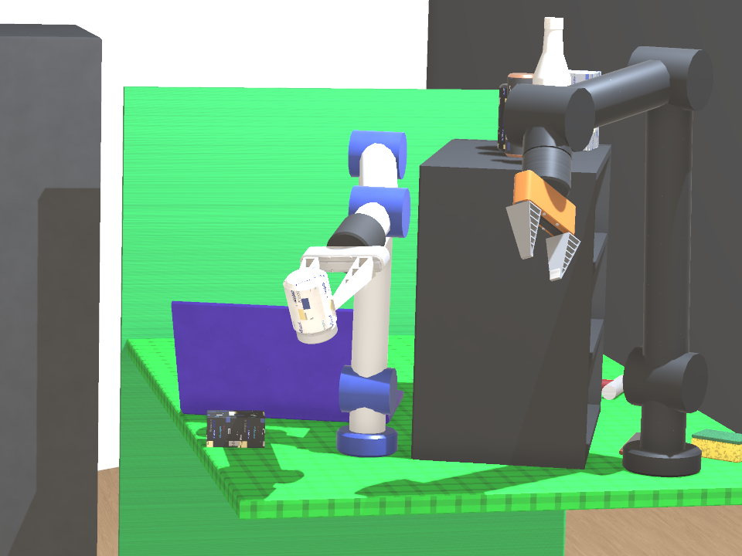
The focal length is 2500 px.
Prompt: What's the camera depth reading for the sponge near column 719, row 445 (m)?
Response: Approx. 4.00 m

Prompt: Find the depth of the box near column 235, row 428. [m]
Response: Approx. 4.00 m

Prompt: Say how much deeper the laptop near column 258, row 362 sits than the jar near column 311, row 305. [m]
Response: Approx. 0.69 m

